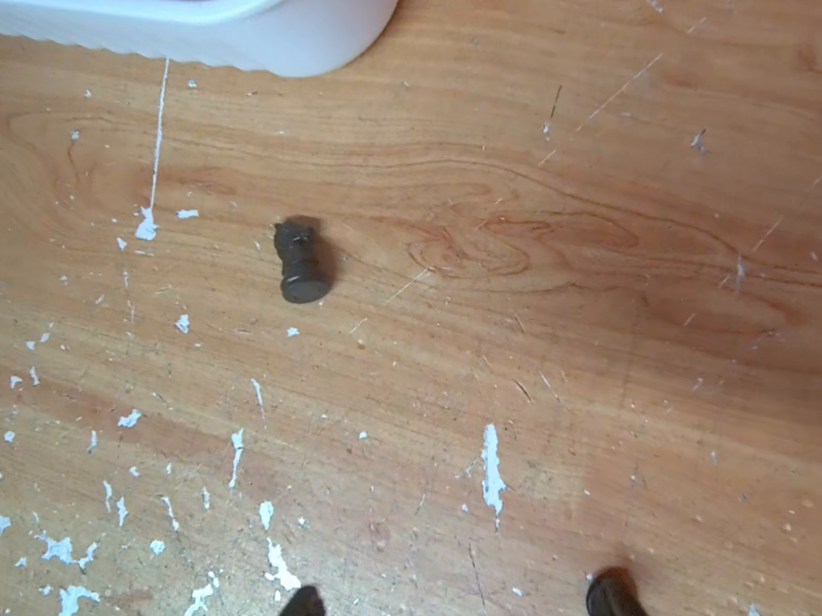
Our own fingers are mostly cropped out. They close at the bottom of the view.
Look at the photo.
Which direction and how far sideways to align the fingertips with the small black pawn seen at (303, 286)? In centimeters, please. 6.0cm left, roughly.
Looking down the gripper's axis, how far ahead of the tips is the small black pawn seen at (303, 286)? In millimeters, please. 120mm forward.
